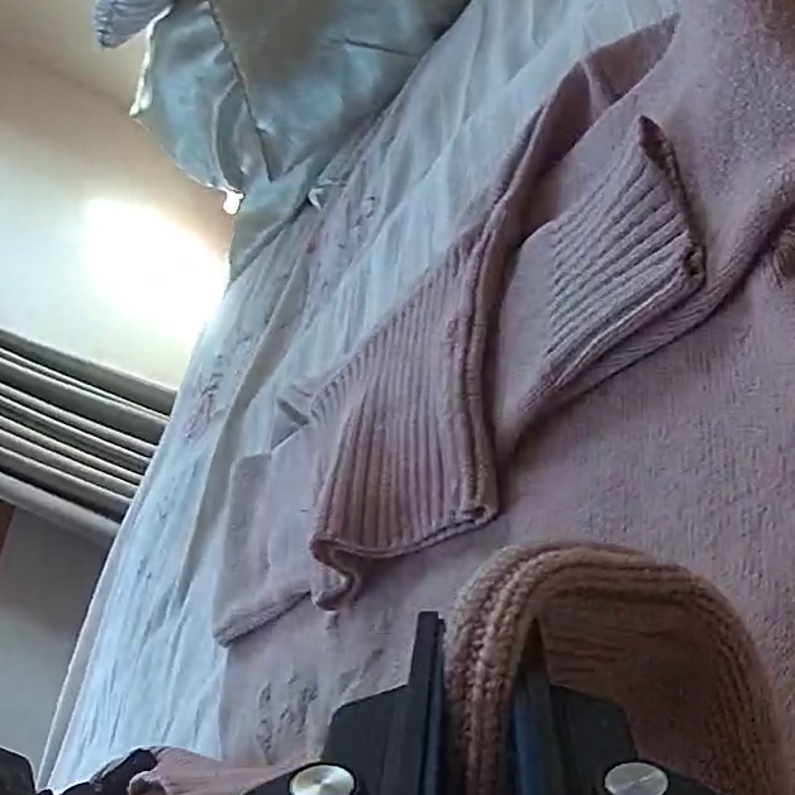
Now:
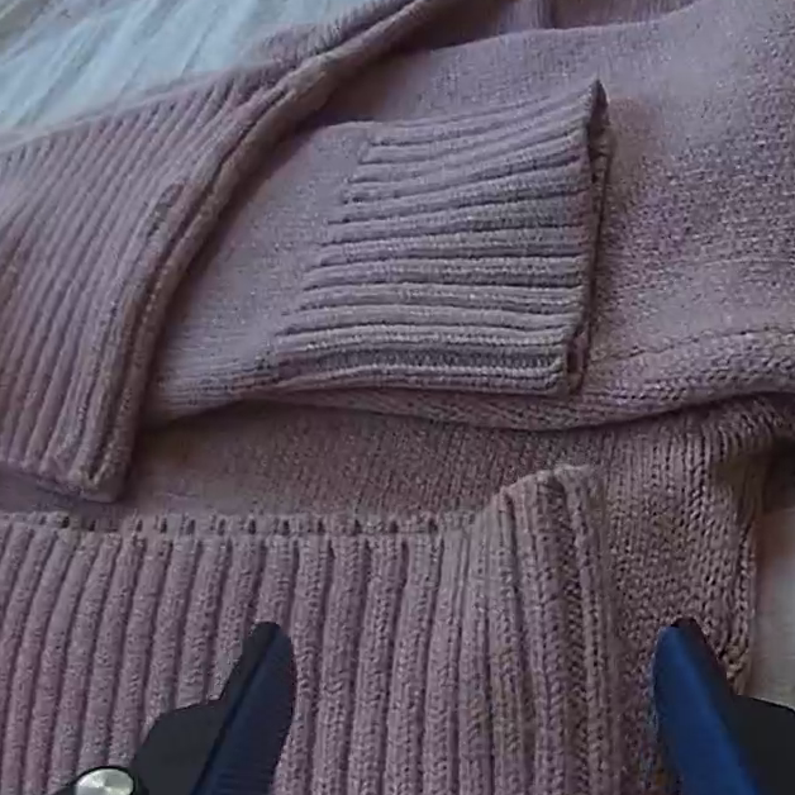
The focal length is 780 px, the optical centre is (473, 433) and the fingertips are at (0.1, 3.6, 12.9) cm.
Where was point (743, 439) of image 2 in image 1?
[794, 245]
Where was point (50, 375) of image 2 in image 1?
[428, 466]
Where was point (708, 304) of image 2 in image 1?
[748, 191]
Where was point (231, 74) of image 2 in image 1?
[454, 245]
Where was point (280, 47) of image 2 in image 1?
[474, 212]
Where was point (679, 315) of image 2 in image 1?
[738, 208]
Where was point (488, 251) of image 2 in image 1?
[631, 245]
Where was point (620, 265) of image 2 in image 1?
[703, 205]
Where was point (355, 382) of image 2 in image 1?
[595, 354]
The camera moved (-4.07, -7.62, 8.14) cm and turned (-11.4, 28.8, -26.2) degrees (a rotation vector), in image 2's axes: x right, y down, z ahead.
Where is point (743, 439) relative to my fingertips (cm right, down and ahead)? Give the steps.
Match in image 1: (794, 245)
Lens distortion: noticeable, but triangulation still works here
Without the rotation = (794, 245) rotated by (11.4, -28.8, 26.2) degrees = (484, 172)
Shift in y = 172 − 439 = -267 px
Pixels from centre = 172 − 433 = -261 px
Depth = (focal length × move down − pixels from centre × move ahead) ÷ shift = (780 × (-7.62) − (-261) × 8.14) ÷ (-267) = (-5943.6 − (-2124.54)) ÷ (-267) = -3819.06 ÷ (-267) = 14.3 cm
Right of the camera ≈ 5.2 cm
Down from the camera ≈ 0.1 cm
From the fingertips = (right, down, depth) − fingertips = (5.2, 0.1, 14.3) − (0.1, 3.6, 12.9) = (5.1, -3.5, 1.4) cm
Between the fingers? no
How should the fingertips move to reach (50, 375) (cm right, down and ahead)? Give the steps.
Match in image 1: (428, 466)
Lens distortion: noticeable, but triangulation still works here
Without the rotation = (428, 466) rotated by (11.4, -28.8, 26.2) degrees = (21, 174)
Shift in y = 174 − 375 = -201 px
Pixels from centre = 174 − 433 = -259 px
Depth = (focal length × move down − pixels from centre × move ahead) ÷ shift = (780 × (-7.62) − (-259) × 8.14) ÷ (-201) = (-5943.6 − (-2108.26)) ÷ (-201) = -3835.34 ÷ (-201) = 19.1 cm
Right of the camera ≈ -11.6 cm
Down from the camera ≈ -1.6 cm
From the fingertips = (right, down, depth) − fingertips = (-11.6, -1.6, 19.1) − (0.1, 3.6, 12.9) = (-11.7, -5.2, 6.2) cm
Between the fingers? no
